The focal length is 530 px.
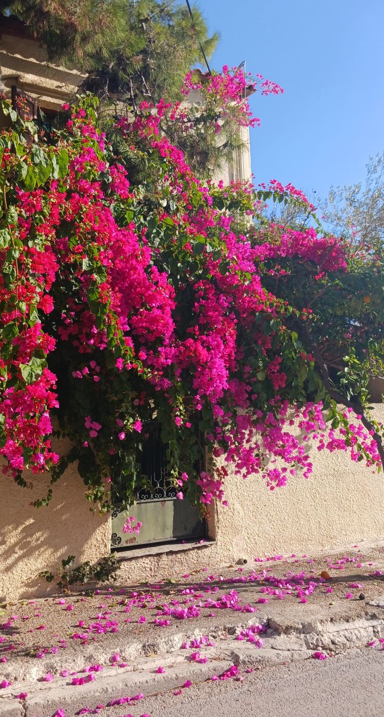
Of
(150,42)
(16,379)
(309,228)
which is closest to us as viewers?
(16,379)

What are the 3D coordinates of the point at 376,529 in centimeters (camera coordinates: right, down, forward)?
(256, 237, 736)

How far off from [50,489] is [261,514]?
2640 mm

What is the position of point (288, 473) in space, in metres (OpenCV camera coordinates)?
(1.20, 1.43, 6.62)

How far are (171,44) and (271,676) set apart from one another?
7.99 meters

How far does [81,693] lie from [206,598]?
173 cm

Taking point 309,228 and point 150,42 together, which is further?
point 150,42

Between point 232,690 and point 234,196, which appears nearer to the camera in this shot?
point 232,690

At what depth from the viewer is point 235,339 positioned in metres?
4.84

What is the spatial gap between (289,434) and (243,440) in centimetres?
58

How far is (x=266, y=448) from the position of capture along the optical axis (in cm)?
612

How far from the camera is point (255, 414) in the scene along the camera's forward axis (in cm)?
574

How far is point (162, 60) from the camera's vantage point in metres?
7.75

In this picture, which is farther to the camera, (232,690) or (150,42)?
(150,42)

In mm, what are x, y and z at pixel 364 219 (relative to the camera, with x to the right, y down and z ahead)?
(3971, -3187, 12219)

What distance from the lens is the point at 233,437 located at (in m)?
5.62

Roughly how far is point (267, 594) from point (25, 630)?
7.05ft

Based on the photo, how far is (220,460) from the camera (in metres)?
5.98

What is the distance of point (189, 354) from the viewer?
14.5 ft

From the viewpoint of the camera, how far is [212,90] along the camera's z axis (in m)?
8.02

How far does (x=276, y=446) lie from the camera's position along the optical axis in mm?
5816

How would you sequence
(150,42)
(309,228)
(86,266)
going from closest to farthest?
(86,266), (309,228), (150,42)

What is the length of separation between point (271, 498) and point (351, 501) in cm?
143
